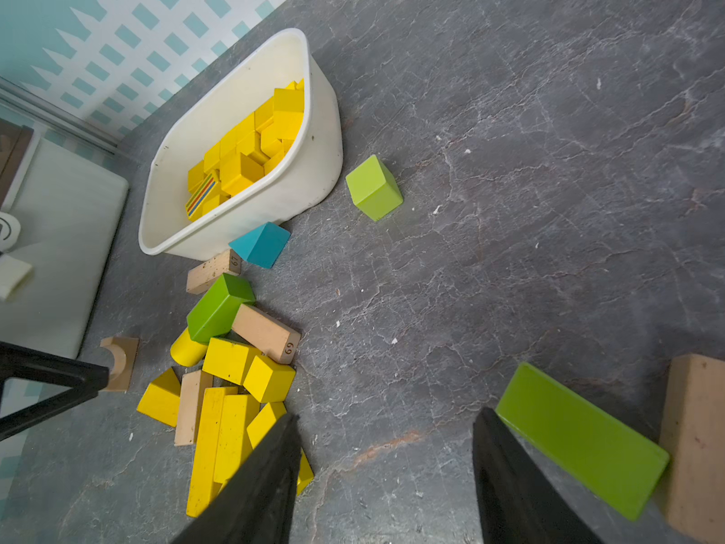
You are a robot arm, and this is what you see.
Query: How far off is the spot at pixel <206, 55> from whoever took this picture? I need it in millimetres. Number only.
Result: 594
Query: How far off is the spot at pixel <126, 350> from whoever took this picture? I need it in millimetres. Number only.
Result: 405
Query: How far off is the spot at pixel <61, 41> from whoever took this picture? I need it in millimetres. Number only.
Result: 578
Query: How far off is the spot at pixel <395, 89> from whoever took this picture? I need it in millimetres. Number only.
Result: 281
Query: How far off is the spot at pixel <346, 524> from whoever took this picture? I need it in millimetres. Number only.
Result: 203
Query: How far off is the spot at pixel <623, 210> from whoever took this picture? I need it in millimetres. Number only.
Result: 160
